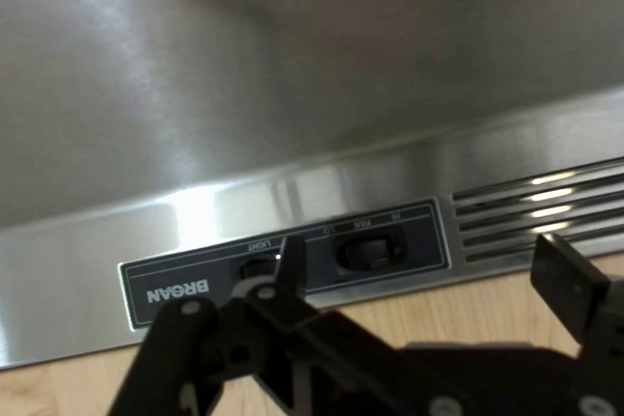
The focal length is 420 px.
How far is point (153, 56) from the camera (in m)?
0.116
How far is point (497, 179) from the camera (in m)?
0.175
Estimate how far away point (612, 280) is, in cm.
12.4
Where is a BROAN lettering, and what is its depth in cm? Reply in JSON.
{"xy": [192, 288], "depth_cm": 19.0}
